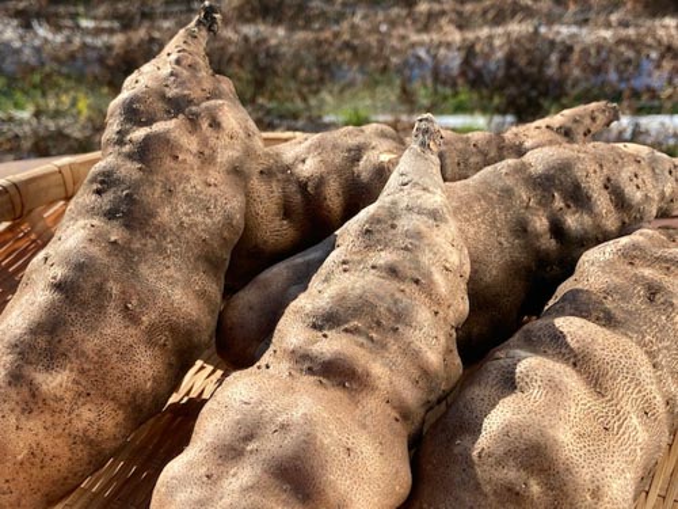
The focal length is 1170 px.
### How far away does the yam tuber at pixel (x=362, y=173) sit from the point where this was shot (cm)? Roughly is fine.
about 57 cm

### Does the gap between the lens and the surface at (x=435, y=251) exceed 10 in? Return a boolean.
true

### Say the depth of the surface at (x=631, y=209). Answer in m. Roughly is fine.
about 0.56 m

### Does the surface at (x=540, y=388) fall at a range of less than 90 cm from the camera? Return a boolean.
true

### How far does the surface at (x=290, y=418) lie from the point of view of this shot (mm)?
about 423 mm

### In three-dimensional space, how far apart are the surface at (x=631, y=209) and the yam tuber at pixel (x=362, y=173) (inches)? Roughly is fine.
about 5 in

